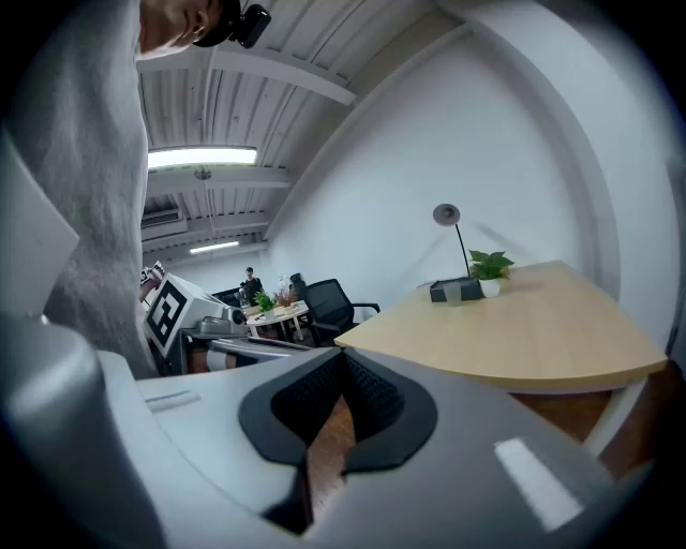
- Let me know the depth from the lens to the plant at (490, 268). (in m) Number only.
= 0.537
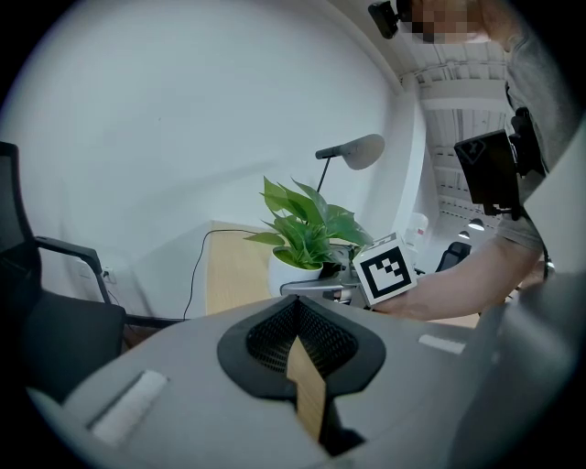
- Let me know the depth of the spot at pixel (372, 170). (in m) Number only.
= 1.081
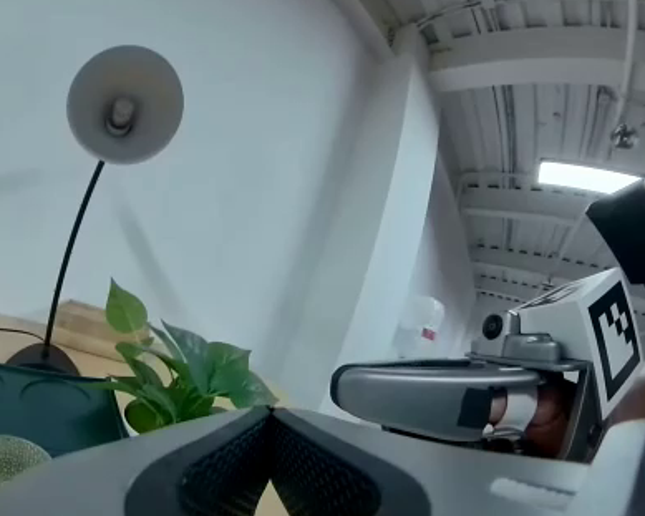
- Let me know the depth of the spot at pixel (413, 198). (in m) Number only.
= 1.340
